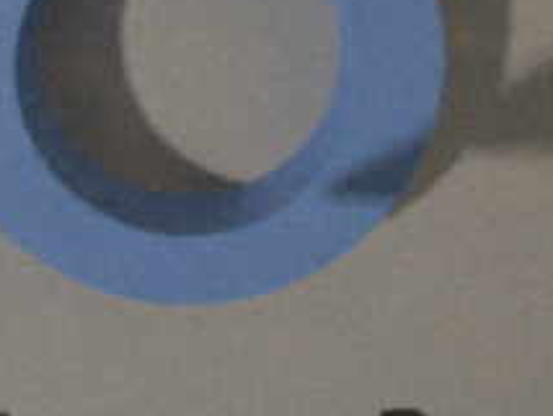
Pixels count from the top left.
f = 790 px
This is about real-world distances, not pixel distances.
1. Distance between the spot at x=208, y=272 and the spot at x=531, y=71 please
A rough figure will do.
10 centimeters
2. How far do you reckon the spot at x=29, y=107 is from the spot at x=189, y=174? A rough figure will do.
5 centimeters
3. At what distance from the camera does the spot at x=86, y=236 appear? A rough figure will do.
19 centimeters
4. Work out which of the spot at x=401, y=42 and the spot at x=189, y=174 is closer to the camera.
The spot at x=401, y=42
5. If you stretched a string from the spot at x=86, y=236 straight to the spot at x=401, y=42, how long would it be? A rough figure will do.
9 centimeters
